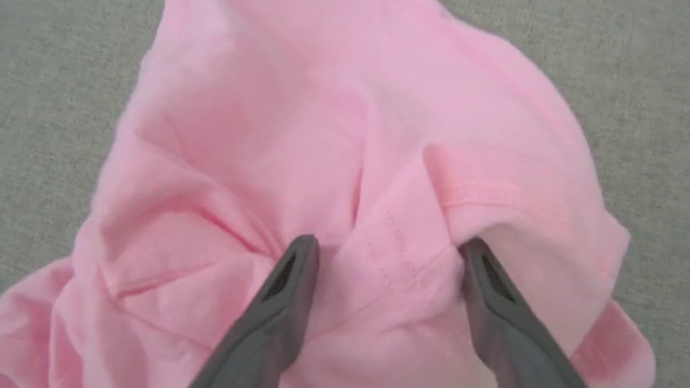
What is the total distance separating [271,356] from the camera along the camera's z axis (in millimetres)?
76

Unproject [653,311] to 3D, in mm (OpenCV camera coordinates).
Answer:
(106, 41, 125)

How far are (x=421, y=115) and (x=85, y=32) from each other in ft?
0.557

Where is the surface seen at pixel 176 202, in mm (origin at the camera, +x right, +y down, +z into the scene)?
(-43, 2, 107)

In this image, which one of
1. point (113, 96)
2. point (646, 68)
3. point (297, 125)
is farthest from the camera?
point (113, 96)

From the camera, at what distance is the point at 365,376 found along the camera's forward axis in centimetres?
10.1

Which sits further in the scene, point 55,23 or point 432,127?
point 55,23

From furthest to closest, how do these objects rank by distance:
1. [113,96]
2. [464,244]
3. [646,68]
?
[113,96] → [646,68] → [464,244]

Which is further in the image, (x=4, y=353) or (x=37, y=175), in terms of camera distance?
(x=37, y=175)

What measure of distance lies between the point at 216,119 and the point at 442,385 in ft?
0.326

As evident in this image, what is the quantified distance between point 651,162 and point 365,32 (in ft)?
0.399

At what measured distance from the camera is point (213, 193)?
110 mm

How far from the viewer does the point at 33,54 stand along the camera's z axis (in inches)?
7.69

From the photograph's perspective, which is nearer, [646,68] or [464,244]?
[464,244]

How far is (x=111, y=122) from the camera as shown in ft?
0.579

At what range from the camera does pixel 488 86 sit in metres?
0.126

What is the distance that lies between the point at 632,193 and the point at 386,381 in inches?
4.52

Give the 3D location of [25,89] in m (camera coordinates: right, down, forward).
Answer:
(-0.142, -0.047, 0.189)

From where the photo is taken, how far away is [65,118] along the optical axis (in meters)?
0.180

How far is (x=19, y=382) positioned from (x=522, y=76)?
0.172m

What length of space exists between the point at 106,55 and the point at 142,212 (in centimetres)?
12.2

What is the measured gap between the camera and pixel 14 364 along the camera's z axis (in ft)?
0.367

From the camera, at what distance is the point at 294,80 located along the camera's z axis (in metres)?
0.142
